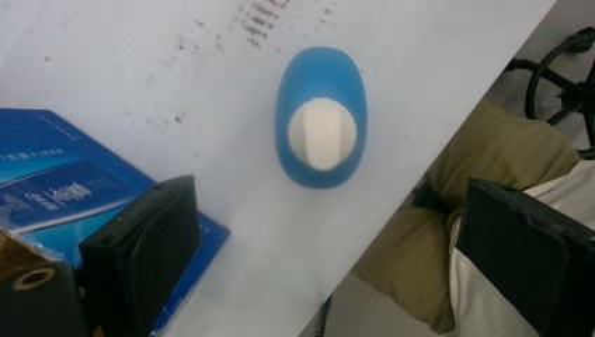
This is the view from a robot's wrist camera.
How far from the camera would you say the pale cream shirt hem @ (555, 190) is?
0.410 m
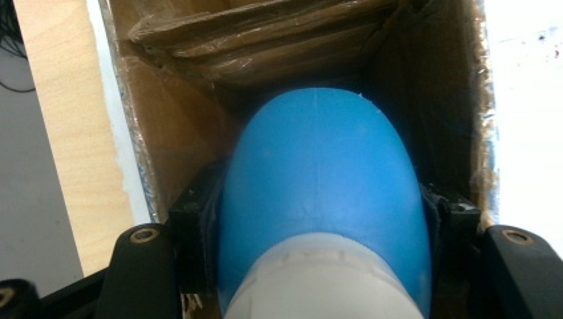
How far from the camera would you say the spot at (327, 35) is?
0.134 m
